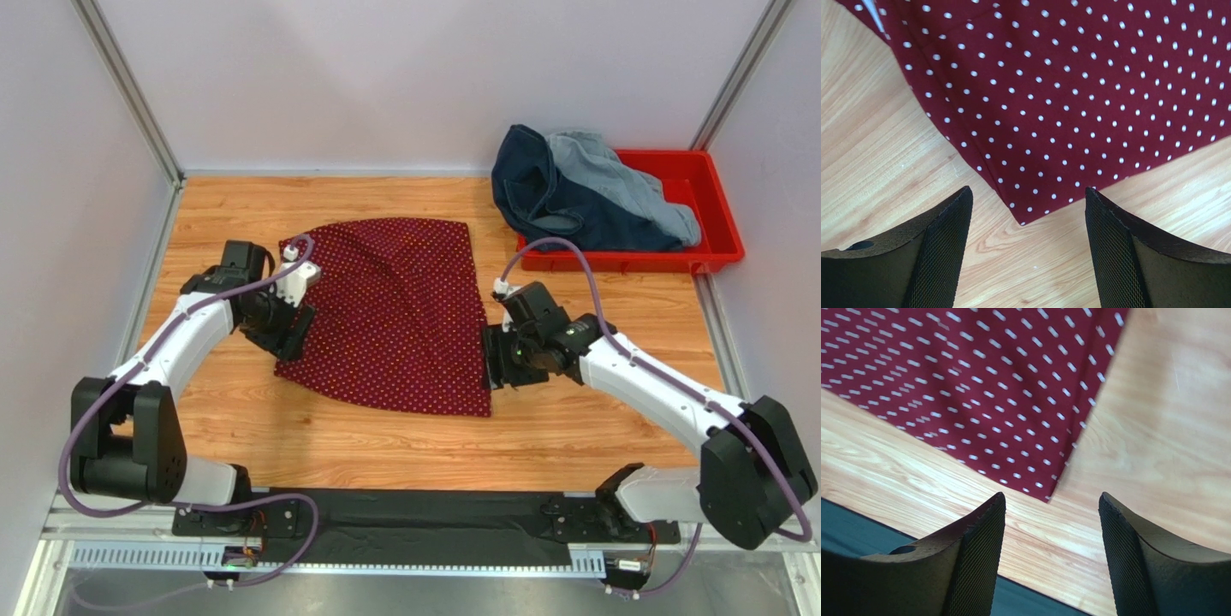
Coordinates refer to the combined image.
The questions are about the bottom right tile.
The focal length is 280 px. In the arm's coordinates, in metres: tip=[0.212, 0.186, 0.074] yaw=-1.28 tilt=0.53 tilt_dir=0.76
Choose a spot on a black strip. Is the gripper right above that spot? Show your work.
Black strip: pixel (823, 526)
Where the gripper would land: (1076, 451)
Error right in the picture ≈ -0.306 m
Error up in the picture ≈ -0.125 m
Picture right, in the arm's axes = (cos(yaw), sin(yaw)) = (cos(-1.28), sin(-1.28)) = (0.287, -0.958)
Picture up, in the arm's axes = (-sin(yaw), cos(yaw)) = (0.958, 0.287)
Move = error right · picture right + error up · picture up = -0.306 · (0.287, -0.958) + (-0.125) · (0.958, 0.287) = (-0.208, 0.257) m
Goal = tip + move = (0.212, 0.186) + (-0.208, 0.257) = (0.004, 0.443) m
Distance to move = √((-0.208)² + 0.257²) = 0.331 m
Lined up (within 0.02 m)? 0.331 ≥ 0.02, so no
